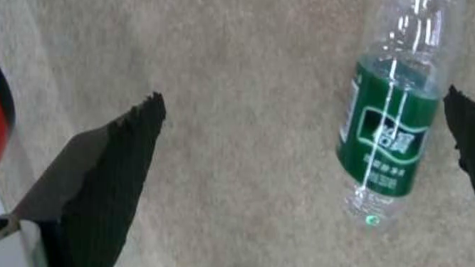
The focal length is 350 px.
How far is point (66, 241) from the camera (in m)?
0.07
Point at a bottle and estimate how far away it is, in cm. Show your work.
Position in the image: (403, 64)
Opposite edges: (366, 32), (457, 56)
Size in the image = sqrt((457 - 366)^2 + (56 - 32)^2) = 94 px
Real size ≈ 6.2 cm
Depth = focal length * real size / size in the image = 350 * 6.2 / 94 = 23.1 cm
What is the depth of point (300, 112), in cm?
31.6
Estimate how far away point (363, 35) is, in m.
0.27
